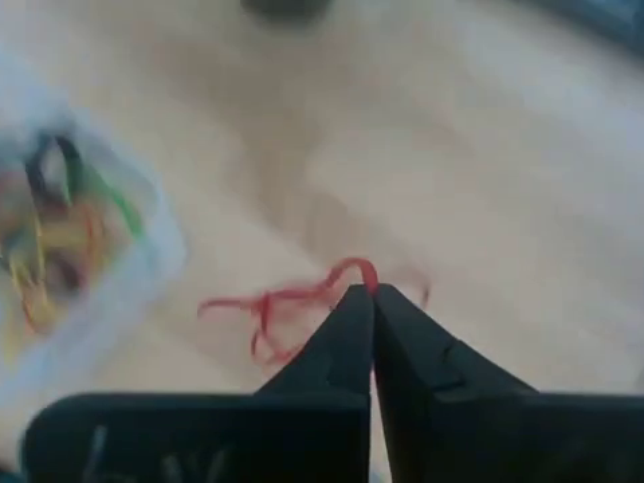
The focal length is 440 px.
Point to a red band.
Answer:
(285,306)

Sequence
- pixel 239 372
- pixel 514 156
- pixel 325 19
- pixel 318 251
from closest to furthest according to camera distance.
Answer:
pixel 239 372, pixel 318 251, pixel 514 156, pixel 325 19

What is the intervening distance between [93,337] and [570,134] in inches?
14.58

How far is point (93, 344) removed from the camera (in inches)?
10.82

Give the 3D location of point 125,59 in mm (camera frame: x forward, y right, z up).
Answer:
(347, -157, 145)

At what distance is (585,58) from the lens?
1.166 ft

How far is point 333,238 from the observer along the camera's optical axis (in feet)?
0.989

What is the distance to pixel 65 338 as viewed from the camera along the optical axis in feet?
0.905

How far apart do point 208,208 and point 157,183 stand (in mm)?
43

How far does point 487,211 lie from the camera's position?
0.310 metres

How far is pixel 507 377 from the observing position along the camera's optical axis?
0.064m

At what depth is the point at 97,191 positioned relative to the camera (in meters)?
0.302

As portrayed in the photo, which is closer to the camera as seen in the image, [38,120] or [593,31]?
[38,120]

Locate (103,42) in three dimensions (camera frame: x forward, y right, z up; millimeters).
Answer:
(353, -177, 162)

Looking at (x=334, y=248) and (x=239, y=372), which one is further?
(x=334, y=248)

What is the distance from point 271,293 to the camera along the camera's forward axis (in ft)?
0.946

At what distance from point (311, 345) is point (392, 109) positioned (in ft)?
0.968

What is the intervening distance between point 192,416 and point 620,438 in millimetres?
35
